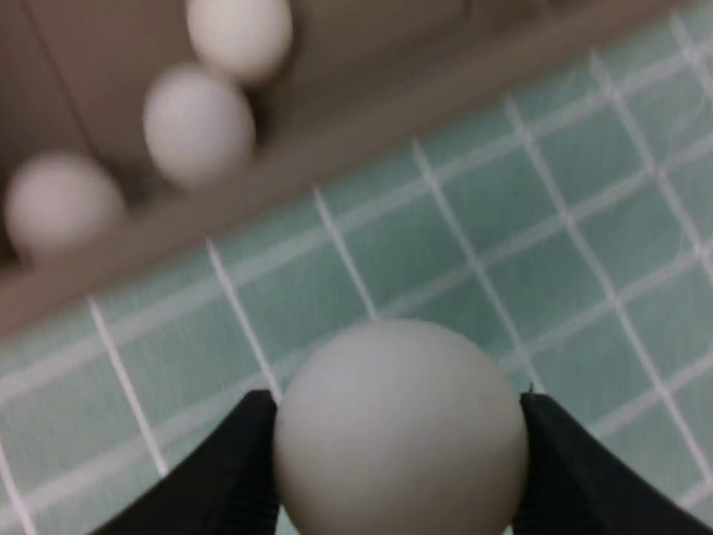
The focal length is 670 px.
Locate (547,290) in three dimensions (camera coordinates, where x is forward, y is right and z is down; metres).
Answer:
(0.263, 0.076, 0.009)

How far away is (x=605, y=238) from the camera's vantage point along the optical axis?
0.894ft

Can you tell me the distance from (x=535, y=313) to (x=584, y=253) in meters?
0.03

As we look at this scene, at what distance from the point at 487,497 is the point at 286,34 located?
0.19 meters

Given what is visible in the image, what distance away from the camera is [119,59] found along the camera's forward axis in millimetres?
244

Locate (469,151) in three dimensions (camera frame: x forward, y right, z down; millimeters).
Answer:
(268, 45, -47)

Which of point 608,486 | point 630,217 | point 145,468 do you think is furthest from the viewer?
point 630,217

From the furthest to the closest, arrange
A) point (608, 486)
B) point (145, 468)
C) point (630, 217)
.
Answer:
1. point (630, 217)
2. point (145, 468)
3. point (608, 486)

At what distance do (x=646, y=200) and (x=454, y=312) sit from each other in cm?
10.0

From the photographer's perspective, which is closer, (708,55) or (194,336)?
(194,336)

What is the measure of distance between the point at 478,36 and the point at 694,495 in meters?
0.20

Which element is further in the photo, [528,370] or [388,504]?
[528,370]

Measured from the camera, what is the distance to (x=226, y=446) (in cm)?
9.5

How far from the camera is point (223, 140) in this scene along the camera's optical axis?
22.2 cm

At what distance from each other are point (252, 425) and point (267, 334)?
0.462 feet

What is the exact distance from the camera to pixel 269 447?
0.342ft

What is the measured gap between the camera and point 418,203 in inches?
10.24

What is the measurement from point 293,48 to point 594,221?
13.8 cm

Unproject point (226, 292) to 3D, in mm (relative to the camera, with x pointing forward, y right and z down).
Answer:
(241, -46, 9)

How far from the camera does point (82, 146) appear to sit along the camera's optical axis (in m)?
0.24

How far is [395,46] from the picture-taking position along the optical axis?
0.854 feet

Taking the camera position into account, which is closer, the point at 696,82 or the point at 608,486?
the point at 608,486

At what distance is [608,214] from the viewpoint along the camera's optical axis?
275 millimetres
